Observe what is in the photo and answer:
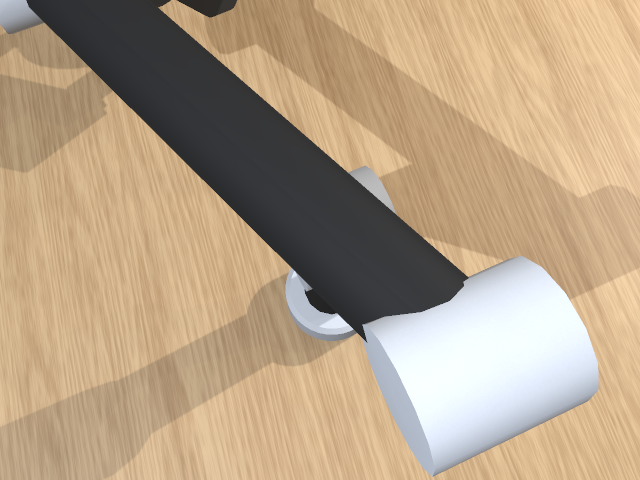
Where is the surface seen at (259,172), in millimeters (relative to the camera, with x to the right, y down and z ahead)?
(-23, -26, 252)

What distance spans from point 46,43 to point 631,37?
0.58m

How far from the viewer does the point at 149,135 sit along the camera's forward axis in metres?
0.61

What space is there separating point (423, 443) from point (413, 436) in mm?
14

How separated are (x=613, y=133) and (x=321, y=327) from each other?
0.34 meters

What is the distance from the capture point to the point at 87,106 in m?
0.62

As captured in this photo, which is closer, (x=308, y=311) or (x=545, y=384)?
(x=545, y=384)

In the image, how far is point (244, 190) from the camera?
25.5 cm

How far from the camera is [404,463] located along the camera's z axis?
51.0cm

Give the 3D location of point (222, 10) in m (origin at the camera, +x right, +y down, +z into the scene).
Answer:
(-0.074, -0.174, 0.493)

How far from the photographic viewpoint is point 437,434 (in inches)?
7.98

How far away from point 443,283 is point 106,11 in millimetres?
195

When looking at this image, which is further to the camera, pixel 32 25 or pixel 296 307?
pixel 296 307

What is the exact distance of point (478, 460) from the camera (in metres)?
0.51

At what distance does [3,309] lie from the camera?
1.808ft

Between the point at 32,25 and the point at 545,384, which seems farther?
the point at 32,25

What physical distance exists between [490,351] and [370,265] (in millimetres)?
51

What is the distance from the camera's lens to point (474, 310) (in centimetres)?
21.4

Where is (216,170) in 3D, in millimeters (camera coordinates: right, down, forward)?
(-42, -28, 263)

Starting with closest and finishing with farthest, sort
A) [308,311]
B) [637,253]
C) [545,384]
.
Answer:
[545,384]
[308,311]
[637,253]

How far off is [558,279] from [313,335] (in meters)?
0.22

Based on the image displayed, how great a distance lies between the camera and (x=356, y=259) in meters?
0.23

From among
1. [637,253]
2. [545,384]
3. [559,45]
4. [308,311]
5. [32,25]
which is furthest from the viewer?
[559,45]
